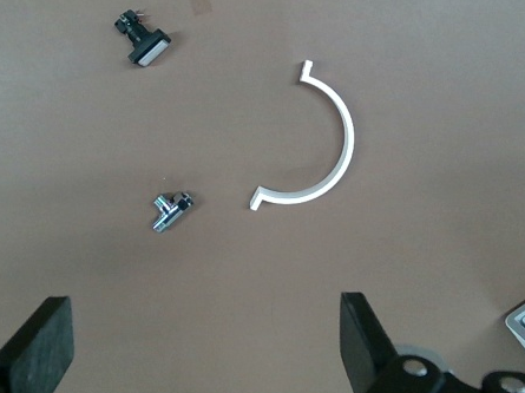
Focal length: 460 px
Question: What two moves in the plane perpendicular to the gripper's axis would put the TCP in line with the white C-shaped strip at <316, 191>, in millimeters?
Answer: 108 mm right; 46 mm down

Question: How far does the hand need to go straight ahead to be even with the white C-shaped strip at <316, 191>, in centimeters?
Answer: 40.1 cm

